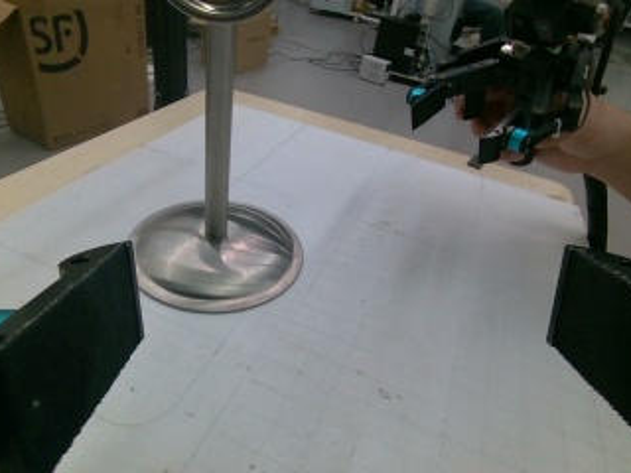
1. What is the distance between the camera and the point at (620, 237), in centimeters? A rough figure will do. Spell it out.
One hundred seventy-five centimetres.
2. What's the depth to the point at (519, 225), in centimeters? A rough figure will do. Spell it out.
Forty-eight centimetres.
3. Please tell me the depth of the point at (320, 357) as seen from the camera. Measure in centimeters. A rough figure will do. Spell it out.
Twenty-nine centimetres.
